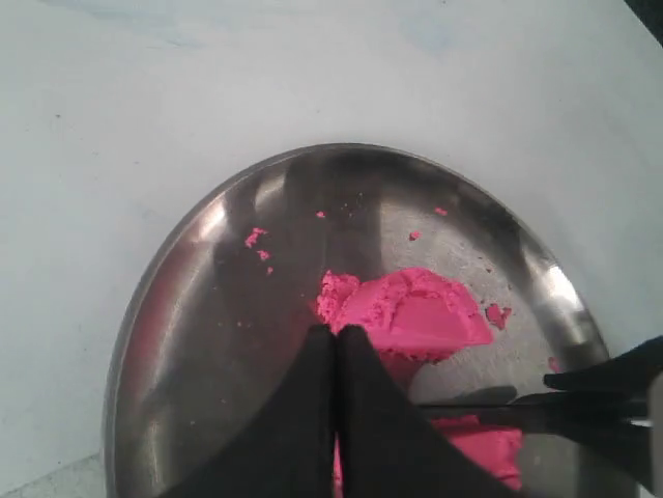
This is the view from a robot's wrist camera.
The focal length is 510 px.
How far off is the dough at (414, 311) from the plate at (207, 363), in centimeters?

My estimate is 9.0 cm.

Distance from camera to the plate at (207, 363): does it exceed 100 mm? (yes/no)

yes

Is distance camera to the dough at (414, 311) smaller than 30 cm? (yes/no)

yes

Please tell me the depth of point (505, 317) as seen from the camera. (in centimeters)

28.9 cm from the camera.

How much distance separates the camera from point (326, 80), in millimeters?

I'd estimate 309 mm.

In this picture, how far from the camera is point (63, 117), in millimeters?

I'd estimate 228 mm.

